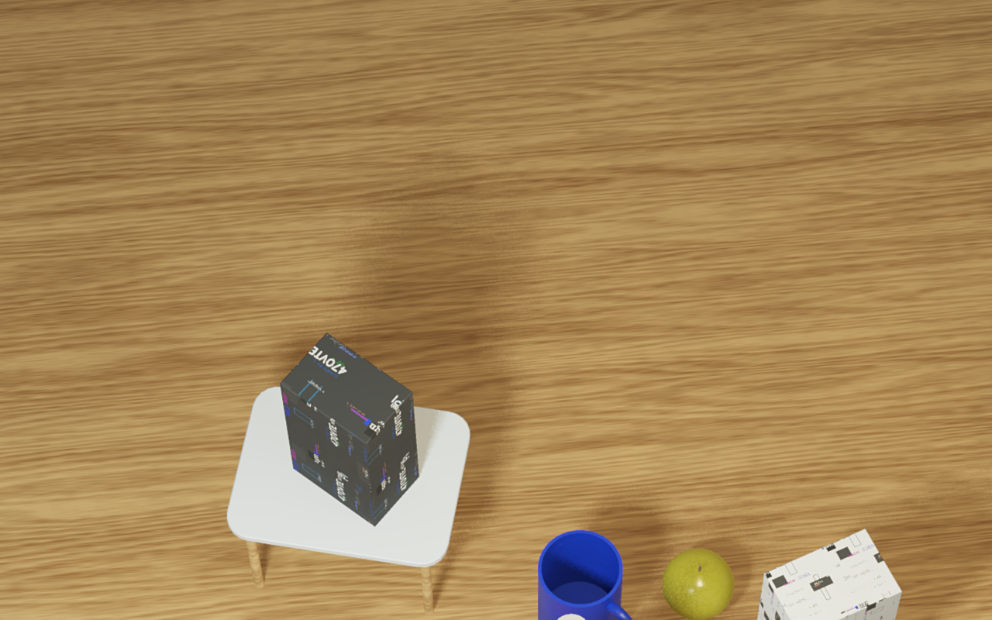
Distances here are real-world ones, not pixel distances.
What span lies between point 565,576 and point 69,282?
1.889 feet

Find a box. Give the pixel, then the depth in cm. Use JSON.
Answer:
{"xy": [350, 428], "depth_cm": 255.8}

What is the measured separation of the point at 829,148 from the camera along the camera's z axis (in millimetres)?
3035

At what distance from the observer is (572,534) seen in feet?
8.903

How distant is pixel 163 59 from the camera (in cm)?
309.8

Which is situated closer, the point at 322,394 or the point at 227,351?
the point at 322,394

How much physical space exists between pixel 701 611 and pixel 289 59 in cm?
74.0

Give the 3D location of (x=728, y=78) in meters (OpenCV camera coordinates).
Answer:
(0.233, -0.232, 3.077)

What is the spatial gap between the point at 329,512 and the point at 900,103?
76.1 cm

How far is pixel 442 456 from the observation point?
2724 mm

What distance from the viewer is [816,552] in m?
2.632

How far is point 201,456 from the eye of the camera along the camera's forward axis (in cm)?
287.5

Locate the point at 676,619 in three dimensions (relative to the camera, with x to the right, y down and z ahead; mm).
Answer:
(164, 281, 2787)

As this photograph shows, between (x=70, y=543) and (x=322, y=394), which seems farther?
(x=70, y=543)

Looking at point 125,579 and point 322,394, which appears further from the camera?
point 125,579

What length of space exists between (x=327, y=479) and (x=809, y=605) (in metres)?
0.432

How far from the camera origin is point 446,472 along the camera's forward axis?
2.716 metres

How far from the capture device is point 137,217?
3006 millimetres
